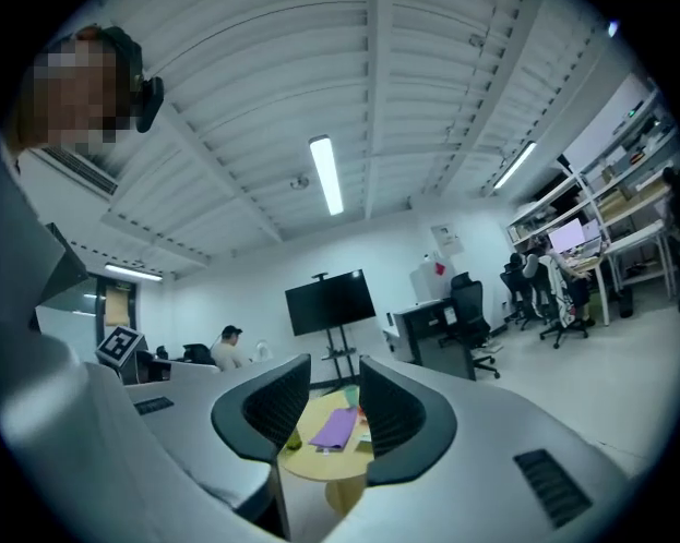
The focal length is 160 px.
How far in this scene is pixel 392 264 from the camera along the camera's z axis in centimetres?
474.2

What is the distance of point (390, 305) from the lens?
439.8cm

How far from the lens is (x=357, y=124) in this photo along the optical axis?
2.391 meters

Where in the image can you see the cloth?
[337, 427]

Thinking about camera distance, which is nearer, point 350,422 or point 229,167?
point 350,422

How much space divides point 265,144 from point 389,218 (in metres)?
4.108

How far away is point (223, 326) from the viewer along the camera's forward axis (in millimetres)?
4452

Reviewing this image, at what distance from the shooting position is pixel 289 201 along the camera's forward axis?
3.965 metres

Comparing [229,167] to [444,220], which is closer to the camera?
[229,167]

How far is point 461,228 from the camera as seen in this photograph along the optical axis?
4.786 metres

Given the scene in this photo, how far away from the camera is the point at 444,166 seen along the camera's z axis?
401.4 centimetres

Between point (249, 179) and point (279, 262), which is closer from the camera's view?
point (249, 179)

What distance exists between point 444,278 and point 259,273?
5199mm

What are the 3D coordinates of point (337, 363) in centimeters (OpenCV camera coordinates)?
(-3.0, 218.1, 359.6)

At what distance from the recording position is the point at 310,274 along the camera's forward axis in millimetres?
4778

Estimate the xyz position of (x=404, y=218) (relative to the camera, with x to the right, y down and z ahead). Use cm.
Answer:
(213.0, -174.3, 518.1)

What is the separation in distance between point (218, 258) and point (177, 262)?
1667 mm

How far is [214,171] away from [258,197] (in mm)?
1364
